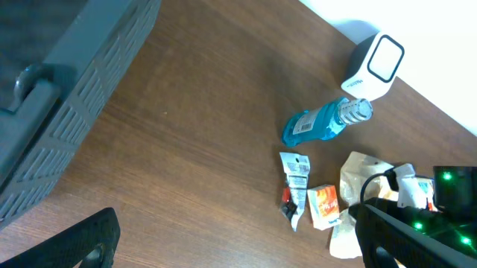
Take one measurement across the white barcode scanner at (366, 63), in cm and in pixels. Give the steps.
Real size ≈ 10.2 cm
Opposite edges: (350, 57), (395, 75)
Size in pixels = sqrt((395 - 350)^2 + (75 - 57)^2) = 48 px
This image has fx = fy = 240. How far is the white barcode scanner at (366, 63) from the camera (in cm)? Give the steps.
Distance from the camera = focal length * real size / size in pixels = 240 * 10.2 / 48 = 51.0 cm
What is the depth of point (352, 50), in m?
0.582
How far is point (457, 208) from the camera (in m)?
0.325
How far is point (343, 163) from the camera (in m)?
0.520
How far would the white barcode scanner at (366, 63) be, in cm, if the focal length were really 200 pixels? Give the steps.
Distance from the camera = focal length * real size / size in pixels = 200 * 10.2 / 48 = 42.5 cm
